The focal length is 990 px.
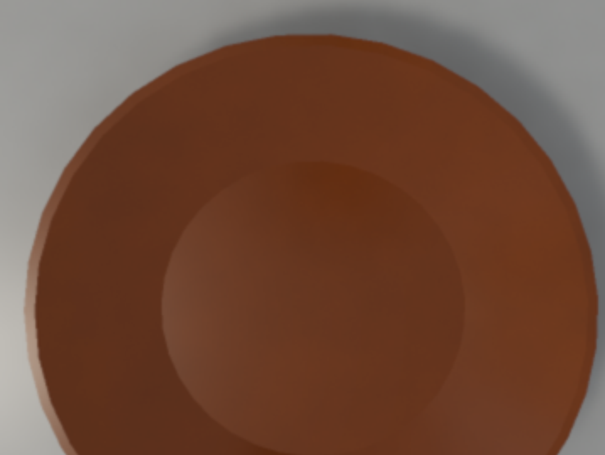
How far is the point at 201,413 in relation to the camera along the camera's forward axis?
0.308m

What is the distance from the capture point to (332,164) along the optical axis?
0.295 m

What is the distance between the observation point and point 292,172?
0.970 feet

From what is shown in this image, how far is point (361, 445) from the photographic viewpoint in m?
0.308

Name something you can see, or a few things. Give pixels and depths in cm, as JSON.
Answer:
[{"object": "plate", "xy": [310, 312], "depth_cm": 30.2}]

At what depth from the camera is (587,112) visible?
294mm

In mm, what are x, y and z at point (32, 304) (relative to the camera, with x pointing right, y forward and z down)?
(-77, 285, 22)

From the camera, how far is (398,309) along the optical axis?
301 millimetres

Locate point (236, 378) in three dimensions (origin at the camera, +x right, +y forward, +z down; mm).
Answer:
(-20, 306, 47)

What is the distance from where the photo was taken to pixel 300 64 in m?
0.275

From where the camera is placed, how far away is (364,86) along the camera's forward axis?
0.912 feet

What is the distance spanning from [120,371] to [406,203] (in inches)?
3.93
